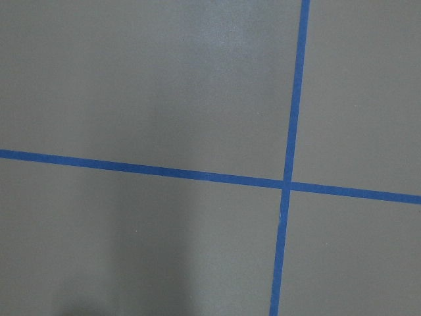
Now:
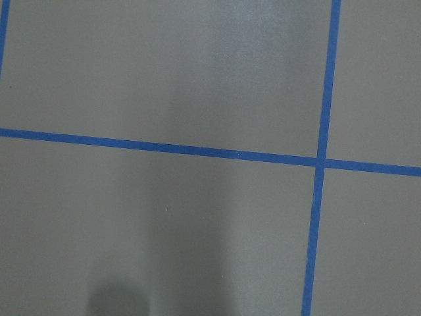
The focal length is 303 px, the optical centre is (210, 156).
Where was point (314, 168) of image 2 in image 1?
[280, 190]
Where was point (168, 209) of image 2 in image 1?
[136, 230]
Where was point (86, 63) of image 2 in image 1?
[55, 80]
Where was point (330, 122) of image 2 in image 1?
[296, 146]
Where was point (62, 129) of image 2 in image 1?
[27, 147]
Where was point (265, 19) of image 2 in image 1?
[236, 46]
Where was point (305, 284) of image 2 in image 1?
[271, 304]
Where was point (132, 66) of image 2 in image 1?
[103, 85]
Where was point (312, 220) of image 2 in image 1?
[278, 241]
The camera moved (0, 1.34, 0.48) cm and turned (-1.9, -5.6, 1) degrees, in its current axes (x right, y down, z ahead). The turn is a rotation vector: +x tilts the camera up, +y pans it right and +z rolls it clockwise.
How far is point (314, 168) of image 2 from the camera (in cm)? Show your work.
In image 1: (280, 190)
Lens distortion: small
Without the rotation = (280, 190) rotated by (1.9, 5.6, -1) degrees = (312, 179)
Disparity in y = 179 - 168 = 11 px
Pixels from centre = 179 - 156 = 23 px
Depth = (focal length × move down - pixels from centre × move ahead) / disparity = (303 × 1.34 - 23 × 0.48) / 11 = (406.02 - 11.04) / 11 = 394.98 / 11 = 35.9 cm
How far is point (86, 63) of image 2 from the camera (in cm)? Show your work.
In image 1: (55, 80)
Lens distortion: small
Without the rotation = (55, 80) rotated by (1.9, 5.6, -1) degrees = (88, 75)
Disparity in y = 75 - 63 = 12 px
Pixels from centre = 75 - 156 = -81 px
Depth = (focal length × move down - pixels from centre × move ahead) / disparity = (303 × 1.34 - (-81) × 0.48) / 12 = (406.02 - (-38.88)) / 12 = 444.9 / 12 = 37.1 cm
